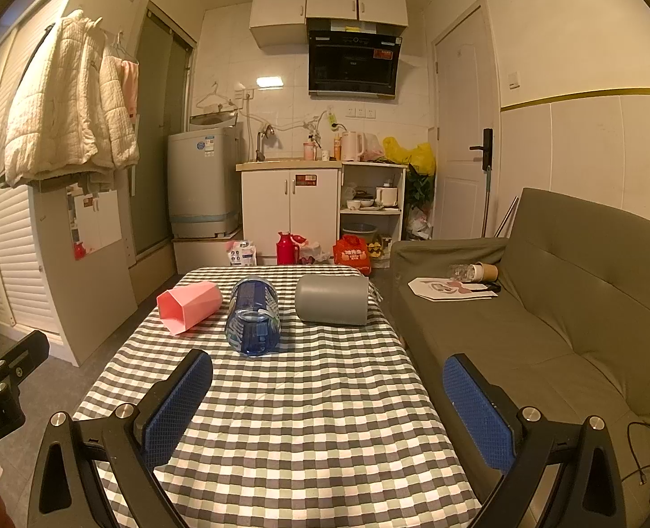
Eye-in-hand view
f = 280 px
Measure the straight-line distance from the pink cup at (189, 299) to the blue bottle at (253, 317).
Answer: 0.1 m
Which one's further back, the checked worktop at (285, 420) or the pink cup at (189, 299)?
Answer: the pink cup
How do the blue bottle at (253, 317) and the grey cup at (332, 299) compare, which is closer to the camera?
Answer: the blue bottle
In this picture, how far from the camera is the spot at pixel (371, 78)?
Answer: 1.9 m
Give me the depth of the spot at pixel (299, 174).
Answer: 1.9 m
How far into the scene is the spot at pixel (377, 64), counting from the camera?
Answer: 1.8 m
